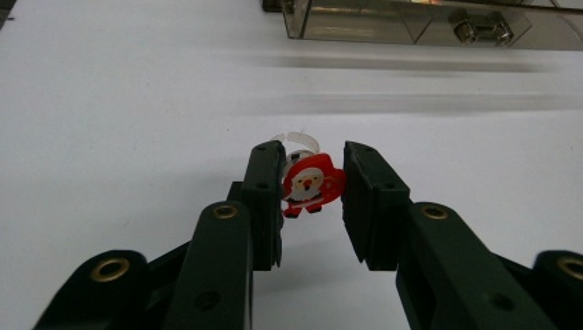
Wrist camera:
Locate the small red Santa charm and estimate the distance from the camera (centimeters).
(310,184), 10.0 cm
